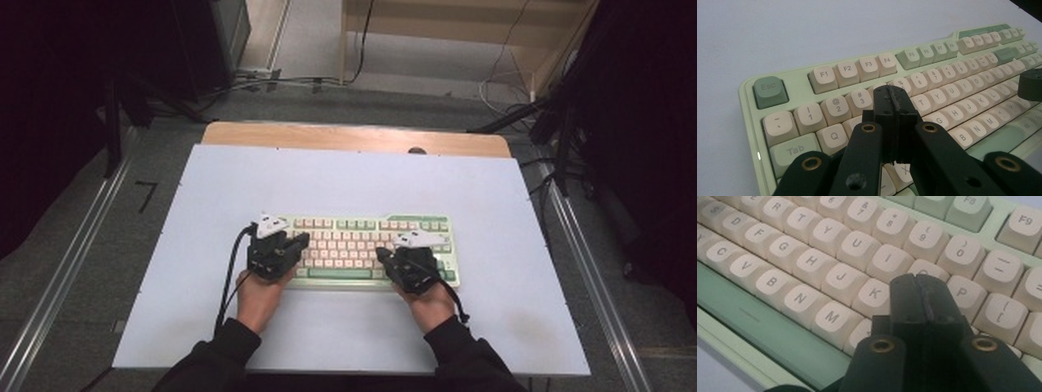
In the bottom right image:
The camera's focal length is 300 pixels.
> please estimate depth for the point at (895,356)
Answer in a sentence.
The camera is separated from the point at (895,356) by 6.6 cm.
> Is the point at (785,210) more remote from the camera than the point at (962,231)? Return a boolean.
true
> Which has the larger depth value, the point at (715,229) or the point at (1019,352)? Answer in a sentence.
Given the point at (715,229) and the point at (1019,352), the farther one from the lens is the point at (715,229).
> In this image, which is closer: the point at (1015,371) or the point at (855,331)? Answer in a sentence.
Of the point at (855,331) and the point at (1015,371), the one nearer the lens is the point at (1015,371).
> Estimate, in the real 3D scene, the distance from the point at (962,231) to the point at (715,229). Answer in a sentence.
Taking depth into account, the point at (962,231) and the point at (715,229) are 13.8 cm apart.
> The point at (855,331) is how far from the point at (1015,371)? Answer in a sentence.
The estimated distance from the point at (855,331) to the point at (1015,371) is 7.6 cm.
